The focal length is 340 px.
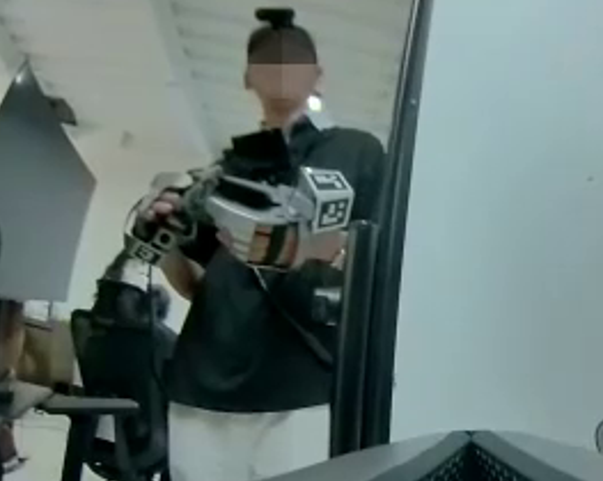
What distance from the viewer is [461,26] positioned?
0.301 meters

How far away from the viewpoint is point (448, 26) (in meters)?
0.301

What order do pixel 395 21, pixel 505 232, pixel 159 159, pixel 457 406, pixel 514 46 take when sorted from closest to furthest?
pixel 457 406 → pixel 505 232 → pixel 514 46 → pixel 395 21 → pixel 159 159

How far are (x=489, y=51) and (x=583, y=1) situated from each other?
0.828 feet

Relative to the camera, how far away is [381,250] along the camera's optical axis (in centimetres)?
24.1

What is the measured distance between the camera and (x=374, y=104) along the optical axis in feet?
10.218

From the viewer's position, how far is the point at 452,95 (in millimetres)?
278

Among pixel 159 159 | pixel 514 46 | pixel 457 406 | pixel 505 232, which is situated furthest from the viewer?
pixel 159 159

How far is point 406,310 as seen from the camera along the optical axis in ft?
0.766

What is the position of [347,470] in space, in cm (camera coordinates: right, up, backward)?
(0.7, -5.9, -8.1)

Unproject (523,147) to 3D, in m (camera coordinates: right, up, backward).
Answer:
(0.193, 0.091, -0.266)

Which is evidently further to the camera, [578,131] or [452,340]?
[578,131]

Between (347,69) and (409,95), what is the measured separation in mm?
2830

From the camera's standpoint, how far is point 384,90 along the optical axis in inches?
113.89

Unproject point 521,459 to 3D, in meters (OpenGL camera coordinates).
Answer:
(0.051, -0.058, -0.067)

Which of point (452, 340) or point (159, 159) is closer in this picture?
point (452, 340)

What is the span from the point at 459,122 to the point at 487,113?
34mm

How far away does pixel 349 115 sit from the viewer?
10.982 ft

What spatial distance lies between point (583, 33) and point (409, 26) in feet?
0.843

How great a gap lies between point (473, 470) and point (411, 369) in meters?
0.146

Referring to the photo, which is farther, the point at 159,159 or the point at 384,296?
the point at 159,159

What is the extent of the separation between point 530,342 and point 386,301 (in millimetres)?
125

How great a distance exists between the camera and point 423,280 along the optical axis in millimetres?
239
